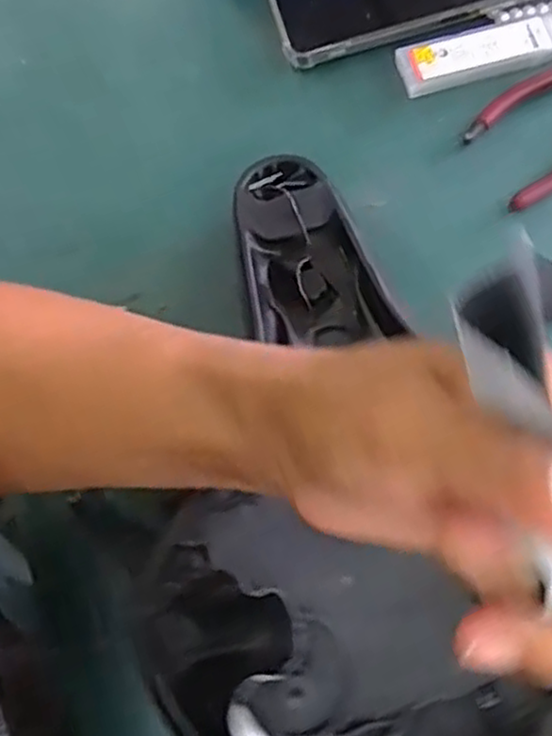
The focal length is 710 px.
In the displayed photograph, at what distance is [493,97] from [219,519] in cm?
24.2

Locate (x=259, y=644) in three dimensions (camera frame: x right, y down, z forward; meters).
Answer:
(-0.003, 0.093, 0.265)

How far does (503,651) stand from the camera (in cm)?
16.5

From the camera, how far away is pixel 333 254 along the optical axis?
301mm

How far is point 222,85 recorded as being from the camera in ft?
1.202

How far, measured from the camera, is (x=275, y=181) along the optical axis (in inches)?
12.34

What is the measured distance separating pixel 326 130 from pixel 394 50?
56mm

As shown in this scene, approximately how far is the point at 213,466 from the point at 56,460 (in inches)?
2.36

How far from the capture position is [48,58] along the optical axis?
15.34 inches

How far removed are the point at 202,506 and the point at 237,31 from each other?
246 millimetres

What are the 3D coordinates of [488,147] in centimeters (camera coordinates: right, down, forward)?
(10.8, -11.2, 34.0)

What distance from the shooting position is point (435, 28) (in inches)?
13.48

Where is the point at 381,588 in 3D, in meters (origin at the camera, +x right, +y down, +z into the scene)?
(0.041, 0.080, 0.278)

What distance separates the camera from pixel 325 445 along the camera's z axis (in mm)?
177

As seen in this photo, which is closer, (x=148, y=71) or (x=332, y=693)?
(x=332, y=693)

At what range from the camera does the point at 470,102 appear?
13.45 inches

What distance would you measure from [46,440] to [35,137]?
0.680ft

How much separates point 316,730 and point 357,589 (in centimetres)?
4.6

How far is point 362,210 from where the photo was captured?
0.348 m
